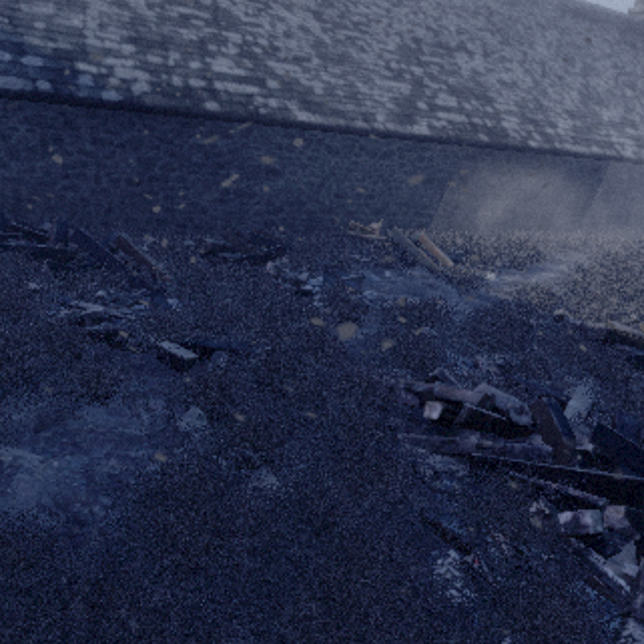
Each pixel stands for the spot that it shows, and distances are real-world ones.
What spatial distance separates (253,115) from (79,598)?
36.5 ft

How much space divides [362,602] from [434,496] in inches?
62.0

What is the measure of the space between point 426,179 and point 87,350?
38.2ft

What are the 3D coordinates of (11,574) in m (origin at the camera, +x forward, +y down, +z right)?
(3.78, 1.40, -1.76)

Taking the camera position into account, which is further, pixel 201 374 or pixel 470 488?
pixel 201 374

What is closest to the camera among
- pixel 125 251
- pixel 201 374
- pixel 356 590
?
pixel 356 590

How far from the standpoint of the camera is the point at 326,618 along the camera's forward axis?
3792 mm

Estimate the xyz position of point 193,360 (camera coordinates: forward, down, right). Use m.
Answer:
(7.45, 0.40, -1.48)

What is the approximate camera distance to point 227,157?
13.4 metres

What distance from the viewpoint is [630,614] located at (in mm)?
4393

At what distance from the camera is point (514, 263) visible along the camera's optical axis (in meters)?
15.3

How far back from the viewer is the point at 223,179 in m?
13.5

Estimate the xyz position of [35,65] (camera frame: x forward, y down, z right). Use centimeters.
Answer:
(1113, -466, -518)

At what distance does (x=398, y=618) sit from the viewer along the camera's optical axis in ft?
12.0

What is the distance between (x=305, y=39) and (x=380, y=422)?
1249 cm

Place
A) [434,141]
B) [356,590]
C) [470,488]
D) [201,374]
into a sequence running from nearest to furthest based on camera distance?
[356,590] → [470,488] → [201,374] → [434,141]

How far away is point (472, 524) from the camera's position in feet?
16.5

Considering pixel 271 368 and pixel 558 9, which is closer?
pixel 271 368

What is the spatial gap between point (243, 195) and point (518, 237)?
745 centimetres

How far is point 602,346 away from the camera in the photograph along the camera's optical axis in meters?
9.41

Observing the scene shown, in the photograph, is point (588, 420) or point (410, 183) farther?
point (410, 183)

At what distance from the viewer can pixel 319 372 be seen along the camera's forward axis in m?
7.15

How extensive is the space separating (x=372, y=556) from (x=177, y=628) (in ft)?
4.12
